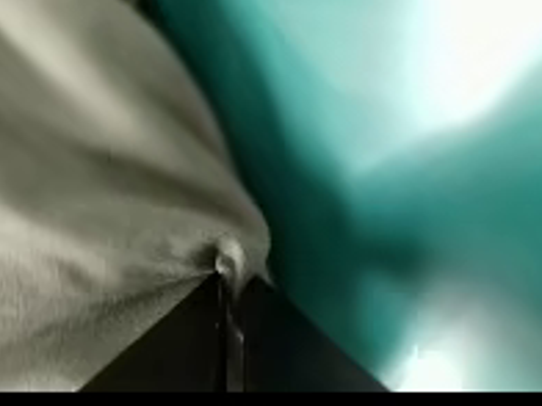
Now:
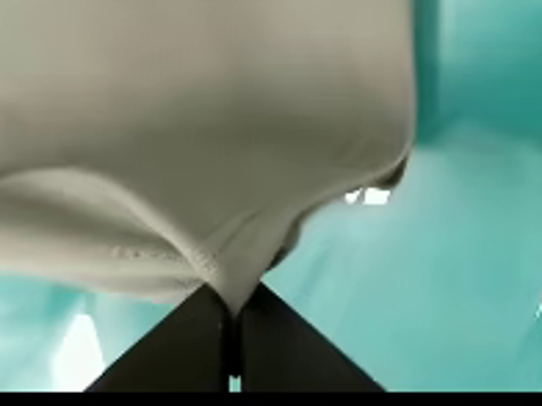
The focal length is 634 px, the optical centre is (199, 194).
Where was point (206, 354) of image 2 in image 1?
on the gripper
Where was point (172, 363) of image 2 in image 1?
on the gripper
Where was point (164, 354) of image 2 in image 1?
on the gripper
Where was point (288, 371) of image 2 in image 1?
on the gripper
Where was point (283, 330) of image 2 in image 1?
on the gripper
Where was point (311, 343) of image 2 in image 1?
on the gripper
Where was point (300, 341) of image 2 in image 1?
on the gripper
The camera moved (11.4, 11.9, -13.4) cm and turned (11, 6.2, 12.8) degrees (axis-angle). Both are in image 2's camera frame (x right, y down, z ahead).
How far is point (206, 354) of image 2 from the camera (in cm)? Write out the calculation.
Match in image 1: it moves with the camera, so can't triangulate
Depth by eye ~ 11.6 cm
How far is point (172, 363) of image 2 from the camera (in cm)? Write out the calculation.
Match in image 1: it moves with the camera, so can't triangulate
Depth by eye ~ 11.2 cm
